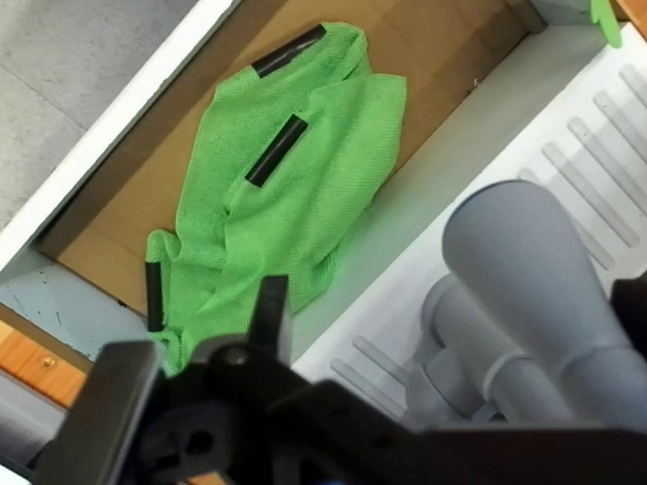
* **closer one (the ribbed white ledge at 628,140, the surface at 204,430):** The surface at 204,430.
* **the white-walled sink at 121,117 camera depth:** 288 mm.
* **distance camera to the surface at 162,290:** 388 mm.
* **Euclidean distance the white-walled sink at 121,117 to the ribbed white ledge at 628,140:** 261 mm.
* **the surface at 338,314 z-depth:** 327 mm.
